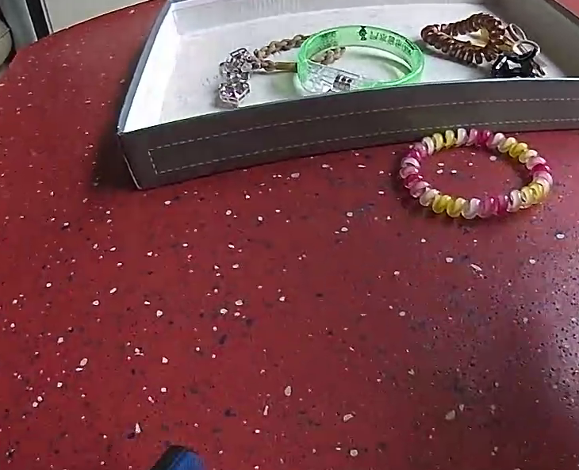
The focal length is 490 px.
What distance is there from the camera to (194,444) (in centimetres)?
15.1

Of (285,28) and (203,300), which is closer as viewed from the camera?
(203,300)

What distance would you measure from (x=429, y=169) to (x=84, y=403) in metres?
0.18

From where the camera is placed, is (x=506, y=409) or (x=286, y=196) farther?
(x=286, y=196)

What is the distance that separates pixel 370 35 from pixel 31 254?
9.30 inches

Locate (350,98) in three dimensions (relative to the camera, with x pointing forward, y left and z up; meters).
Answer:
(0.218, -0.026, 0.063)

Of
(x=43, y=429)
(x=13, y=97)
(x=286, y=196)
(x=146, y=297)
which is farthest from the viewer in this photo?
(x=13, y=97)

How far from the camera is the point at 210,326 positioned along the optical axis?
18.2cm

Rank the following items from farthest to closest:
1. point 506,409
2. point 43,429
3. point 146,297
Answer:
point 146,297 > point 43,429 > point 506,409

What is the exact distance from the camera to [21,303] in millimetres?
209

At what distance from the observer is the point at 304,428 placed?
14.9 cm

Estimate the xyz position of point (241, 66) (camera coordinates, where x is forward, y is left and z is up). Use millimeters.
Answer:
(299, 34, 107)

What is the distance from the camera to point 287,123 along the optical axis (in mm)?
225

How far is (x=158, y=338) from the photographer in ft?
0.60

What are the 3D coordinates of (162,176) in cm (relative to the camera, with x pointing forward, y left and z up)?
(23.9, 6.4, 3.0)

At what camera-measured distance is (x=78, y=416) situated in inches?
6.47

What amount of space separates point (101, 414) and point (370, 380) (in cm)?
10.0

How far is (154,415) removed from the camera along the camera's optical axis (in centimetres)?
16.0

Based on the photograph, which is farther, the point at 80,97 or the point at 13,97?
the point at 13,97

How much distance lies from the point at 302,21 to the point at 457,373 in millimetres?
309

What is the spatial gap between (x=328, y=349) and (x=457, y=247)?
0.228 feet

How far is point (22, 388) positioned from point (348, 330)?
0.14 metres

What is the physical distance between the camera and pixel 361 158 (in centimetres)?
23.9
